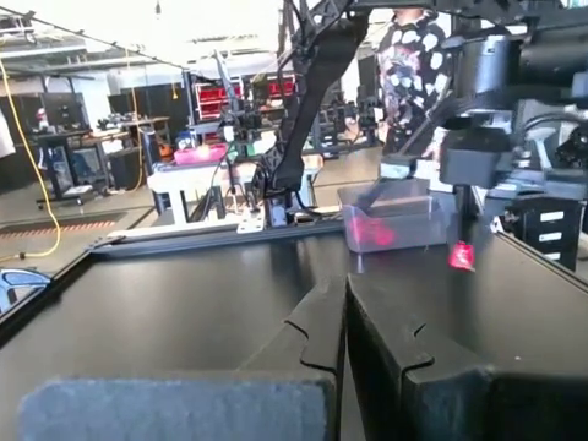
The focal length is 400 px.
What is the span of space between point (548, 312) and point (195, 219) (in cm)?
171.0

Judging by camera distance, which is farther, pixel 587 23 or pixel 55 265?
pixel 55 265

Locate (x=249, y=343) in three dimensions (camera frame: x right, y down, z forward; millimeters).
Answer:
(-48, 134, 432)

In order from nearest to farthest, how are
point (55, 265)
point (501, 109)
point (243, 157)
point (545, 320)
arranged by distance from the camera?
point (501, 109) → point (545, 320) → point (243, 157) → point (55, 265)

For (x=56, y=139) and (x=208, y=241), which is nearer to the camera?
(x=208, y=241)

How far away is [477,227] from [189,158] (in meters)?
1.386

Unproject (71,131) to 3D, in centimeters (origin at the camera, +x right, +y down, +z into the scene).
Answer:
(-245.9, -98.4, 448.8)

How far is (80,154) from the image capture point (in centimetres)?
453.4

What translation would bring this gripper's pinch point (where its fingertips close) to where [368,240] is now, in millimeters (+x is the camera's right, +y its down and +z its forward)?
(103, 12, 515)

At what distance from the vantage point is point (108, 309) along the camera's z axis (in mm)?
555

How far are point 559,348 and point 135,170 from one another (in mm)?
4817

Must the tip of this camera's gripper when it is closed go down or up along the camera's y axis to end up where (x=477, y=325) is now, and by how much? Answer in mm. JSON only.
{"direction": "down", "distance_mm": 91}

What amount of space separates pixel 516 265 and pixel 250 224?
473 mm

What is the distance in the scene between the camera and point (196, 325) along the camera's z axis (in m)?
0.484

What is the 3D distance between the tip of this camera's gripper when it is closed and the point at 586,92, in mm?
280

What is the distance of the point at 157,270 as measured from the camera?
67.2 cm

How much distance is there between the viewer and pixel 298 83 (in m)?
0.585

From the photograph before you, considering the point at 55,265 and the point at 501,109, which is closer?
the point at 501,109

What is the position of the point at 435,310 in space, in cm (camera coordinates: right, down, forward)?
(16.3, 10.3, 44.8)

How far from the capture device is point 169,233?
2.670 ft

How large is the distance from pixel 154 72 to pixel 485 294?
4.549 m

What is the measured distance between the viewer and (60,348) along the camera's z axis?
0.472m

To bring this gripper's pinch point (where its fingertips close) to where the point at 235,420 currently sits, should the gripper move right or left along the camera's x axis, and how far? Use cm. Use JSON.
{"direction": "left", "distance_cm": 2.0}

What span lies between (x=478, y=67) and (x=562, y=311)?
0.275 metres

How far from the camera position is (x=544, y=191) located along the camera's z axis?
335 millimetres

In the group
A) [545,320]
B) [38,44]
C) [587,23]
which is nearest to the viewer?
[587,23]

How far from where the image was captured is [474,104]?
337mm
